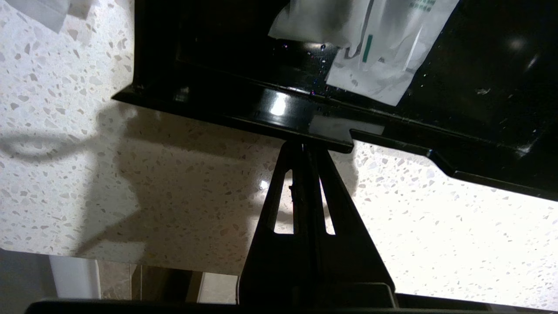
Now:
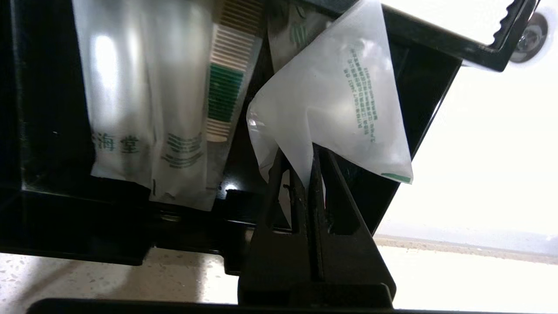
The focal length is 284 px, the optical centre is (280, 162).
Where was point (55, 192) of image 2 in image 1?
[211, 66]
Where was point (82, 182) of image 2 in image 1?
[244, 54]
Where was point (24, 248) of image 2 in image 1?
[211, 115]
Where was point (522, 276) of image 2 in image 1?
out of view
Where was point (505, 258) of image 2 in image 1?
out of view
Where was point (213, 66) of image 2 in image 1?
out of view
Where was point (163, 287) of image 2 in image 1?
hidden
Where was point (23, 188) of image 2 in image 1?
[177, 57]
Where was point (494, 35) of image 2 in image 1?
out of view
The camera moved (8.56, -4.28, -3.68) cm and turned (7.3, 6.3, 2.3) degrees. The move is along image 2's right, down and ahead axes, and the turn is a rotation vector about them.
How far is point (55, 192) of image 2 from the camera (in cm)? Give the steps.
Match in image 1: (211, 66)
Lens distortion: small
Corrected for the turn = (211, 66) rotated by (-7.3, -6.3, -2.3) degrees = (177, 106)
Disparity in x = 177 − 55 = 122 px
Pixels from centre = 177 − 280 = -103 px
Depth = (focal length × move right − pixels from centre × move ahead) / disparity = (284 × 8.56 − (-103) × (-3.68)) / 122 = (2431.04 − 379.04) / 122 = 2052 / 122 = 16.8 cm
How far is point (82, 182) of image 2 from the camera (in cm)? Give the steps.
Match in image 1: (244, 54)
Lens distortion: small
Corrected for the turn = (244, 54) rotated by (-7.3, -6.3, -2.3) degrees = (210, 94)
Disparity in x = 210 − 82 = 128 px
Pixels from centre = 210 − 280 = -70 px
Depth = (focal length × move right − pixels from centre × move ahead) / disparity = (284 × 8.56 − (-70) × (-3.68)) / 128 = (2431.04 − 257.6) / 128 = 2173.44 / 128 = 17.0 cm
